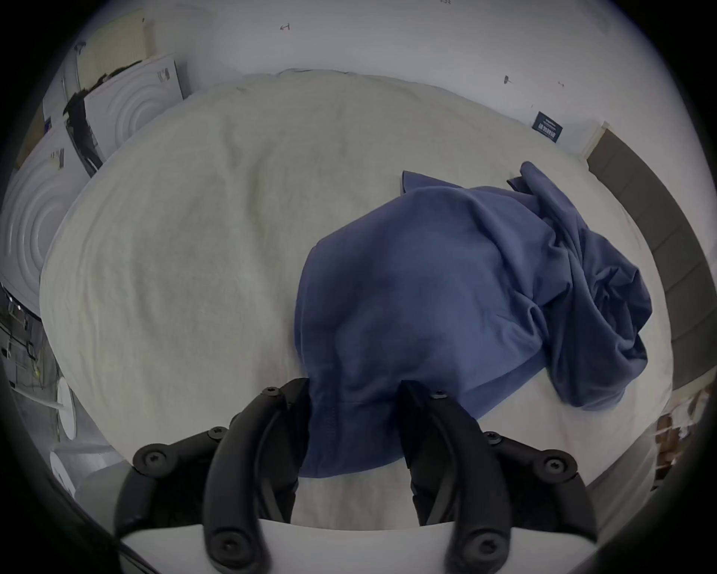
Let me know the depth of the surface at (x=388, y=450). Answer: 11.1 cm
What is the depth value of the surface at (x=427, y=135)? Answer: 24.5 cm
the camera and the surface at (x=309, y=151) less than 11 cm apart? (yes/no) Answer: No
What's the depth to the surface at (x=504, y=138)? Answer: 32.2 cm
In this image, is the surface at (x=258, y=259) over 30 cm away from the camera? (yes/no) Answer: No
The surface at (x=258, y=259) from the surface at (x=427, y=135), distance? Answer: 28.4 cm
